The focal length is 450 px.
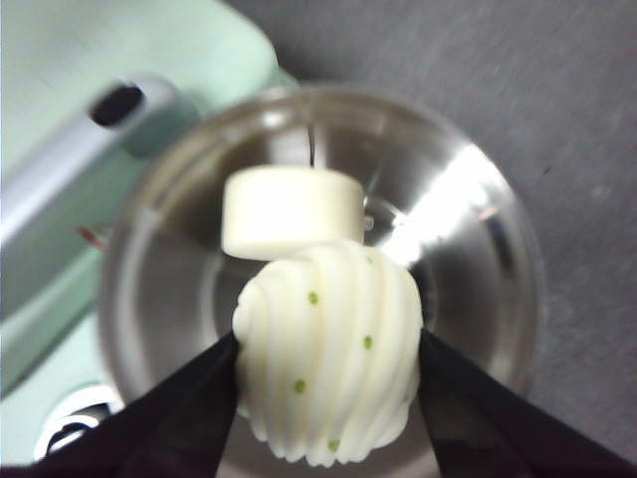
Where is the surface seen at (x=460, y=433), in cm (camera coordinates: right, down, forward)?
(2.6, 3.9, 8.9)

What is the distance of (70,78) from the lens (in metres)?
0.228

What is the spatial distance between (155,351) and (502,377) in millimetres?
125

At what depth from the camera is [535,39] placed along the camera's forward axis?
13.79 inches

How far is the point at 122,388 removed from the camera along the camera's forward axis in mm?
150

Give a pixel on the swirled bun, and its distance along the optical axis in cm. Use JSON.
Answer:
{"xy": [328, 363], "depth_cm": 10.7}

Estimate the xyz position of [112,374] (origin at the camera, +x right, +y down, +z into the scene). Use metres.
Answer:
(-0.071, 0.046, 0.149)

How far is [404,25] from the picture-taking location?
34.9cm

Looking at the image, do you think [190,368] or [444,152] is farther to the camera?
[444,152]

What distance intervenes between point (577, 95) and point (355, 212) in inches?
9.97

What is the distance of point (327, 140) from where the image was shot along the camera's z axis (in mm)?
182

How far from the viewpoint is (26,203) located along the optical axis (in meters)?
0.176

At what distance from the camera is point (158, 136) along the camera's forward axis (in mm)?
200

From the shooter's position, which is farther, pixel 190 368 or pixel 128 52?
pixel 128 52

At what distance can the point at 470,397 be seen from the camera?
85 millimetres

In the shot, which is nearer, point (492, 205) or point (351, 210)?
point (492, 205)

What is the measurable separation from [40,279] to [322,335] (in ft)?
0.532

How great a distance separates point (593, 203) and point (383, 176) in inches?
8.39
